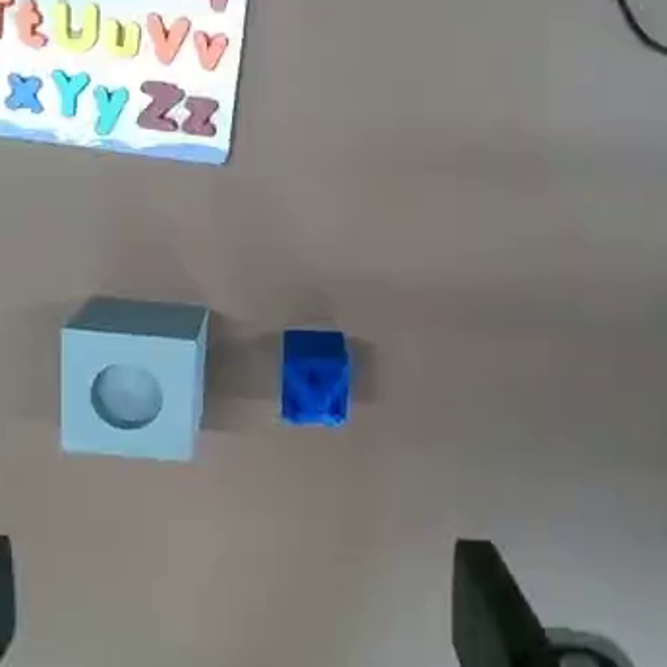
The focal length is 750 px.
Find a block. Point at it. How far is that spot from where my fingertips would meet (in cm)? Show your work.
Where the fingertips would meet: at (238, 550), depth ≈ 15.6 cm
Block: at (130, 354), depth ≈ 50.4 cm
Forward = object depth − fingertip depth = 50.4 − 15.6 = 34.8 cm
Right of the fingertips ≈ -9.1 cm
Down from the fingertips ≈ -1.8 cm
Distance = √(forward² + right² + down²) = √(34.8² + (-9.1)² + (-1.8)²) = 36.0 cm
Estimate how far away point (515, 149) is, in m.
0.54
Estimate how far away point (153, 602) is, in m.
0.65
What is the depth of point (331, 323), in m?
0.57
